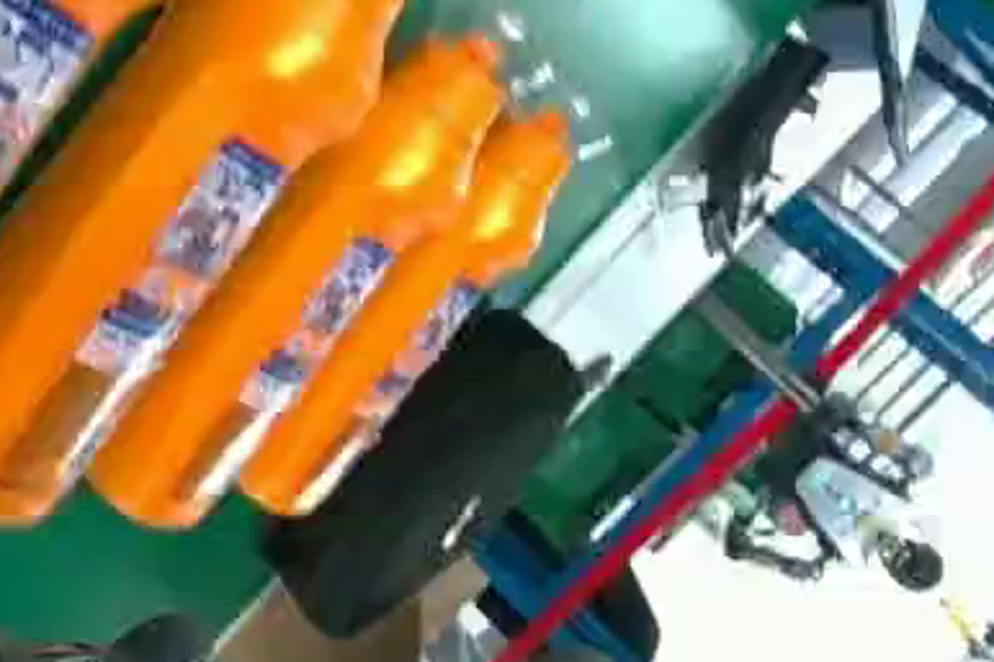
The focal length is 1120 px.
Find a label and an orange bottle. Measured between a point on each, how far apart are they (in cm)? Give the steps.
Label: at (225, 207), depth ~ 39.8 cm
Orange bottle: at (248, 86), depth ~ 37.3 cm
Gap across the image ~ 3.7 cm
Depth gap = 39.8 - 37.3 = 2.5 cm
Total distance = sqrt(gap across the image**2 + depth gap**2) = sqrt(3.7**2 + 2.5**2) = 4.5 cm
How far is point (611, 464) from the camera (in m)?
2.824
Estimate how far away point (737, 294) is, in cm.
257.4
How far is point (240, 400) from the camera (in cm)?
52.6
